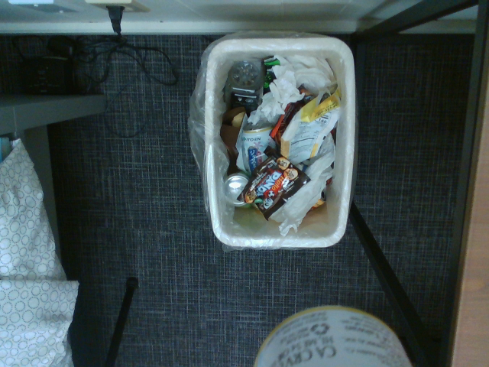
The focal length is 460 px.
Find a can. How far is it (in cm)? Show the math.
Pixel: (234, 183)
Edge pixels: (236, 173), (236, 206)
Size in pixels = 206 - 173 = 33 px
True size: about 5.7 cm
Distance = focal length * true size / size in pixels = 460 * 5.7 / 33 = 79.5 cm
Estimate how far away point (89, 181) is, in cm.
122.1
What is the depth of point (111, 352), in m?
1.06
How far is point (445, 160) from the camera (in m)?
1.14
